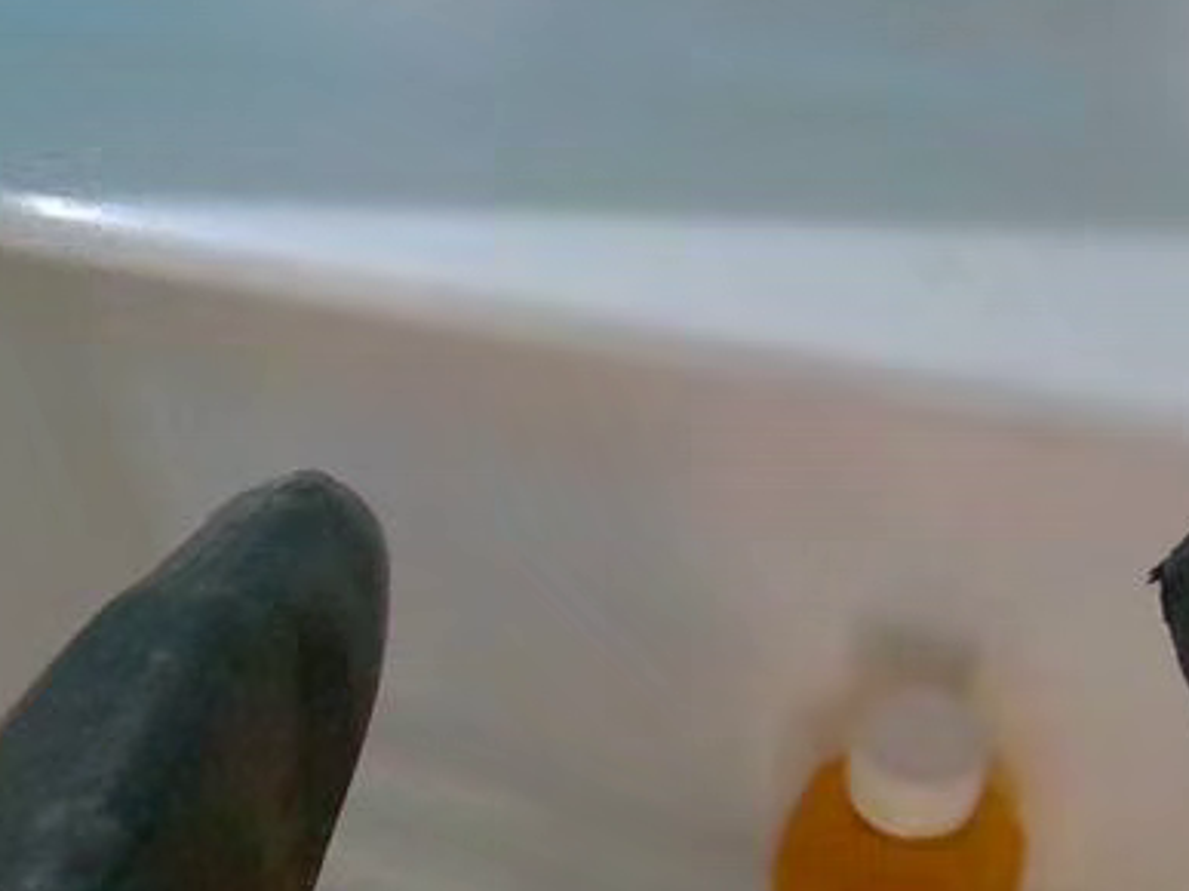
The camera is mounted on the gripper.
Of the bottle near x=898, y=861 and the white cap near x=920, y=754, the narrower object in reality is the white cap.
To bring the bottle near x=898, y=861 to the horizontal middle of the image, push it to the left.
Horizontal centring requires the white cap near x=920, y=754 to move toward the left.
